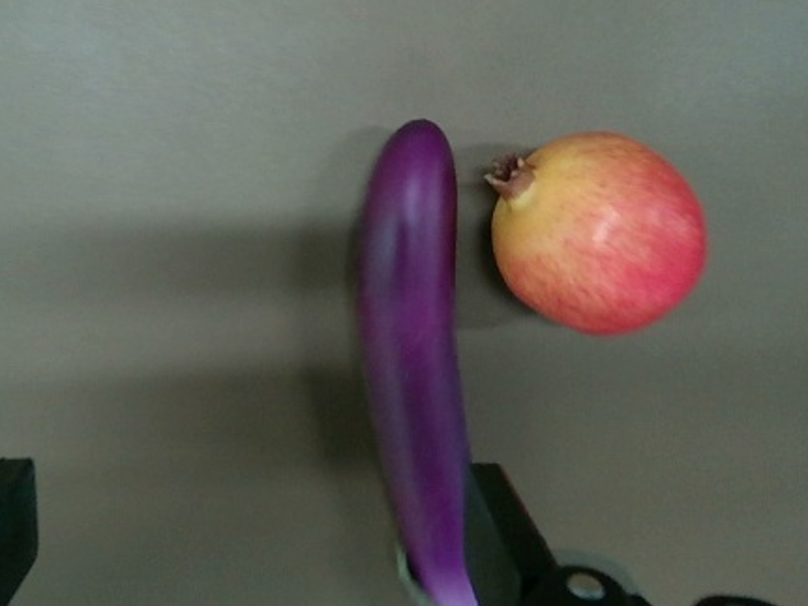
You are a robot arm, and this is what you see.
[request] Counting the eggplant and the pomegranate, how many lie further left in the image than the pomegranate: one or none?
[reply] one
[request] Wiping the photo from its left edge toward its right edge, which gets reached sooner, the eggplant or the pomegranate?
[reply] the eggplant
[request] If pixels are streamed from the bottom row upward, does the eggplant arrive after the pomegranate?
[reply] no
